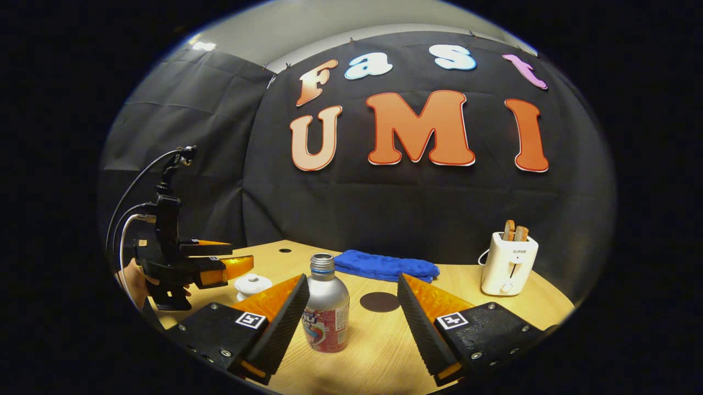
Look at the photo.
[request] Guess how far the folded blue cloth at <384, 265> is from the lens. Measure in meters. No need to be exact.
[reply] about 0.53 m
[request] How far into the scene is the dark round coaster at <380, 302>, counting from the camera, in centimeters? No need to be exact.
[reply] about 36 cm
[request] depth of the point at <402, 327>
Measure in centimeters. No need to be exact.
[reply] about 25 cm
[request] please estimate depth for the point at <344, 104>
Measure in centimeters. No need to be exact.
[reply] about 65 cm
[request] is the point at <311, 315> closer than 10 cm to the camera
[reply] no
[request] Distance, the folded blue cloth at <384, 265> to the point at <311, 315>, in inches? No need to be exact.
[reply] about 16 in
